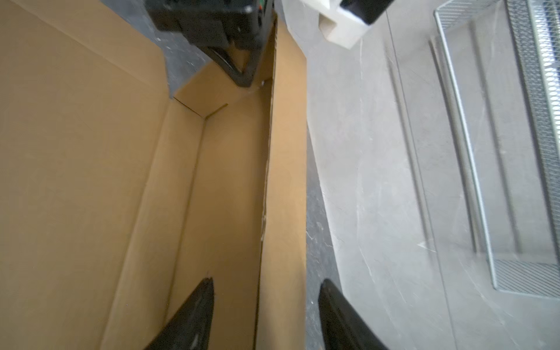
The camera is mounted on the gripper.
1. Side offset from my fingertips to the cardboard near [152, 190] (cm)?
12.6 centimeters left
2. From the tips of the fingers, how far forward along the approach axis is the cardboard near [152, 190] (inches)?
4.6 inches
